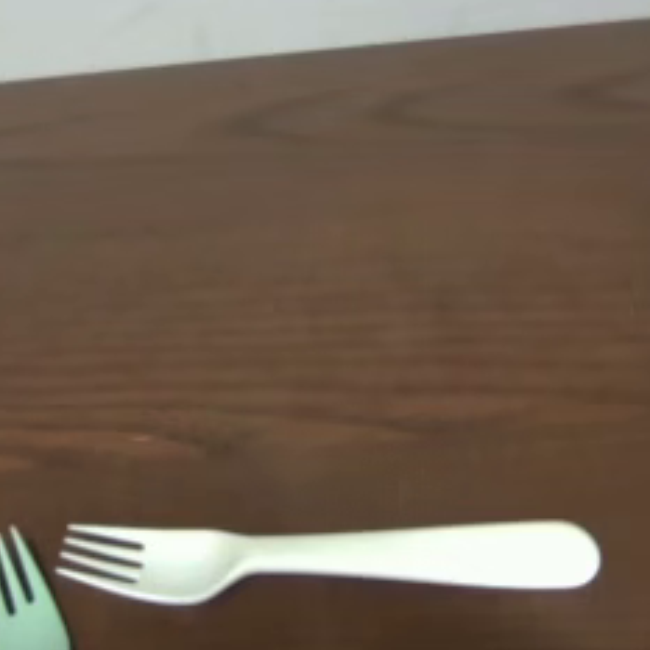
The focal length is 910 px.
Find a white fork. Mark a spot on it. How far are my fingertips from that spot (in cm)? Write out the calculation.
Where the fingertips would meet: at (272, 514), depth ≈ 9.5 cm
White fork: at (330, 559), depth ≈ 27.6 cm
Forward = object depth − fingertip depth = 27.6 − 9.5 = 18.1 cm
Right of the fingertips ≈ 1.6 cm
Down from the fingertips ≈ 7.8 cm
Straight-line distance = √(forward² + right² + down²) = √(18.1² + 1.6² + 7.8²) = 19.8 cm
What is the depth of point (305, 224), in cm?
43.7
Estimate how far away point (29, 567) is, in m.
0.28
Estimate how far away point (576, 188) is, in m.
0.44
